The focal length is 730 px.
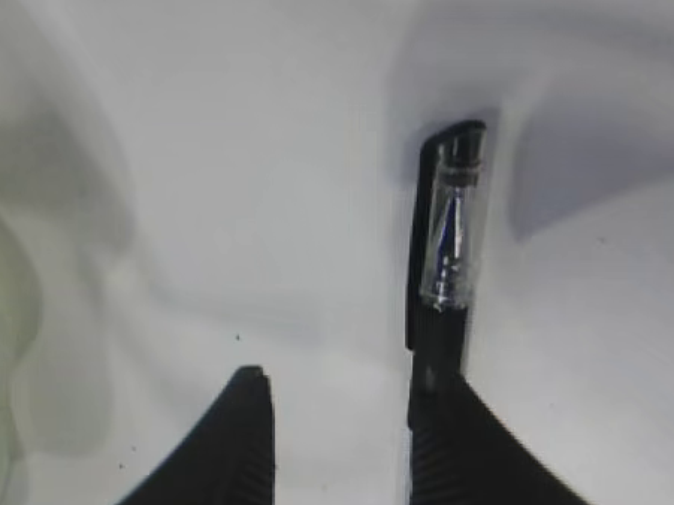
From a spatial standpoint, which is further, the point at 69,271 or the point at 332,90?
the point at 69,271

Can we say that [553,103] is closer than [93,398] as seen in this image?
Yes

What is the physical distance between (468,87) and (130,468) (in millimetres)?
150

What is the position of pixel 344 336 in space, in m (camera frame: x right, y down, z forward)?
(0.002, 0.020, 0.172)

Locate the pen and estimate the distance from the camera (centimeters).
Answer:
[444, 238], 14.8 centimeters

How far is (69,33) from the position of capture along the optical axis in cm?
17.6

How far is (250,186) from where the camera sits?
0.554ft

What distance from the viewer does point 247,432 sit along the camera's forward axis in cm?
9.4

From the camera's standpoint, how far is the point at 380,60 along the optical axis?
0.479 feet

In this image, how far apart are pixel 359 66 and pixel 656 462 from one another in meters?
0.100

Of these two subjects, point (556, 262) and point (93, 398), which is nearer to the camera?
point (556, 262)

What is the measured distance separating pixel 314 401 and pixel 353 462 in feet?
0.059

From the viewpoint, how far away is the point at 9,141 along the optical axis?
0.641 feet

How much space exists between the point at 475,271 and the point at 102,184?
0.320ft

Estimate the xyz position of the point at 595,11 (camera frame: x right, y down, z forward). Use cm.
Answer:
(4.5, -4.2, 12.7)

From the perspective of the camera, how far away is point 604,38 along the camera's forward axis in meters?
0.128

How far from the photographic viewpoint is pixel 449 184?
0.143 m

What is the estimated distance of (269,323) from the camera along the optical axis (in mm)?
180
